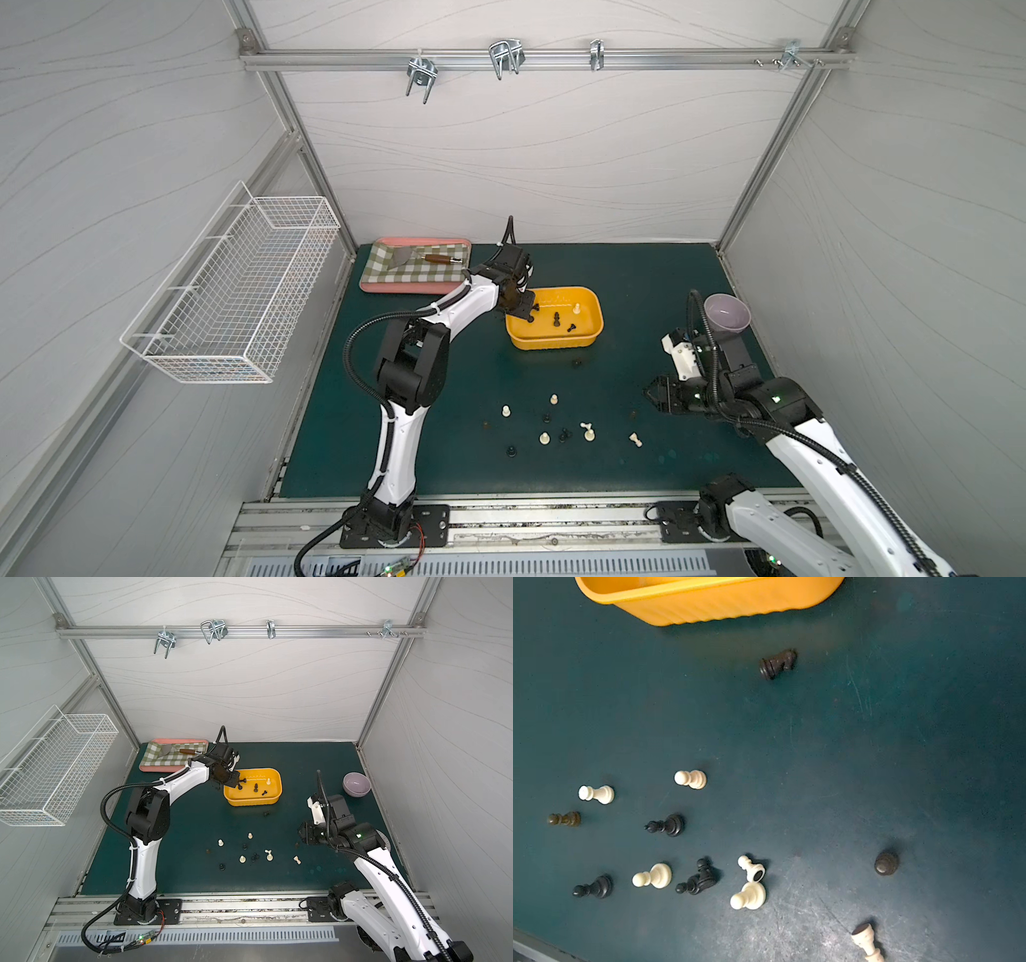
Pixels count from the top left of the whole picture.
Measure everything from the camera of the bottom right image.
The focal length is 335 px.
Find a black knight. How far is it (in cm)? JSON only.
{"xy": [776, 663], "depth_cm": 28.2}
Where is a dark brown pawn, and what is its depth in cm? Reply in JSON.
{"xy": [887, 862], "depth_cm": 23.2}
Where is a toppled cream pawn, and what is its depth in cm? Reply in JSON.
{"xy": [865, 945], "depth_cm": 24.2}
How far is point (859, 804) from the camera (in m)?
0.260
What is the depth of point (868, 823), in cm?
25.7
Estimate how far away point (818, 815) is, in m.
0.271
